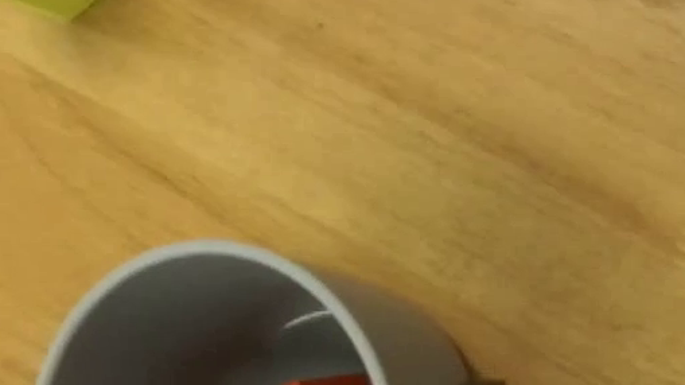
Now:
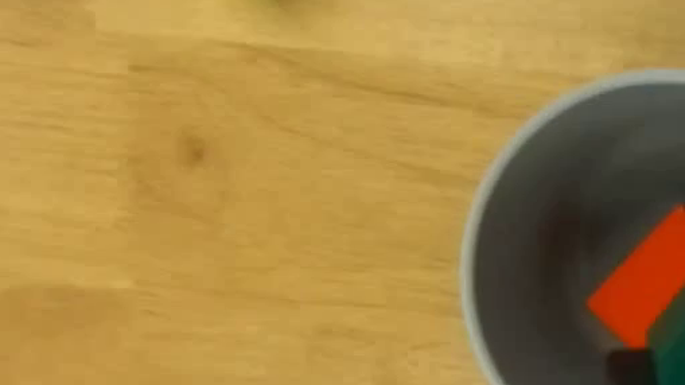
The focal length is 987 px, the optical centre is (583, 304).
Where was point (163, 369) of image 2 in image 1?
out of view
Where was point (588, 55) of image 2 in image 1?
[322, 200]
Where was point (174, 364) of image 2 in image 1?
out of view
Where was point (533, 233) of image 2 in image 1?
[169, 355]
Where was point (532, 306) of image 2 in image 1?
out of view
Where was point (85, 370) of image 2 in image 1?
out of view
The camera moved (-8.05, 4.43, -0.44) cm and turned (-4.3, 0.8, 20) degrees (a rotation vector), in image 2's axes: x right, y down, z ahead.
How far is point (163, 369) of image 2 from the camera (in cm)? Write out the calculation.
Match in image 1: out of view, so can't triangulate
Estimated depth: about 30.3 cm
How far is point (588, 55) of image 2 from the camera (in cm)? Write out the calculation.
Match in image 1: (322, 200)
Lens distortion: small
With the camera's turn undone = (322, 200) rotated by (4.3, -0.8, -20) degrees = (273, 225)
Parallax in x = 273 - 588 = -315 px
Pixels from centre = 273 - 583 = -310 px
Depth = (focal length * move right - pixels from centre * move ahead) / parallax = (987 * (-8.05) - (-310) * (-0.44)) / (-315) = (-7945.35 - 136.4) / (-315) = -8081.75 / (-315) = 25.7 cm
